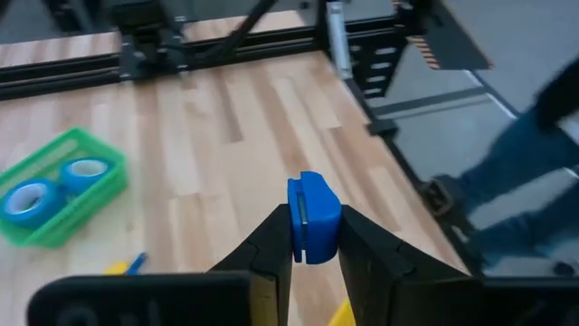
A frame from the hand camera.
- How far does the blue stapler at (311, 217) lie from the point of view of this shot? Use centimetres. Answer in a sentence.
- In this image, the depth of the blue stapler at (311, 217) is roughly 8.9 centimetres.
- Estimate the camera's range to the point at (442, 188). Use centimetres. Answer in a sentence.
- The estimated depth of the point at (442, 188) from the camera is 40.4 centimetres.
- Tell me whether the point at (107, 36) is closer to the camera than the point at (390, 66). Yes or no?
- yes
